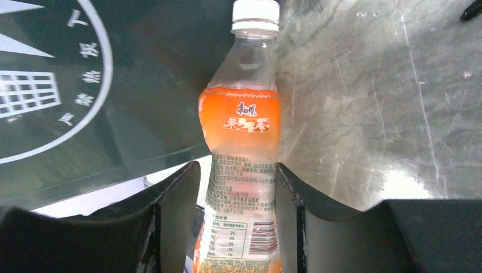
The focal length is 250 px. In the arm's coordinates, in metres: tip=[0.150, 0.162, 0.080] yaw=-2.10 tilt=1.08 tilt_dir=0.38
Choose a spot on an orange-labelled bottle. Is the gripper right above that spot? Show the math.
Orange-labelled bottle: at (240, 116)
Going straight down, the gripper lands at: (235, 166)
Offset right in the image ≈ 0.009 m
Offset up in the image ≈ 0.033 m
Image right, in the arm's axes = (cos(yaw), sin(yaw)) = (cos(-2.10), sin(-2.10)) = (-0.505, -0.863)
Image up, in the arm's axes = (-sin(yaw), cos(yaw)) = (0.863, -0.505)
Move = offset right × image right + offset up × image up = 0.009 × (-0.505, -0.863) + 0.033 × (0.863, -0.505) = (0.024, -0.024) m
Target = tip + move = (0.150, 0.162) + (0.024, -0.024) = (0.174, 0.138) m
Length of the move = √(0.024² + (-0.024)²) = 0.034 m
Lined up (within 0.02 m)? 0.034 ≥ 0.02, so no
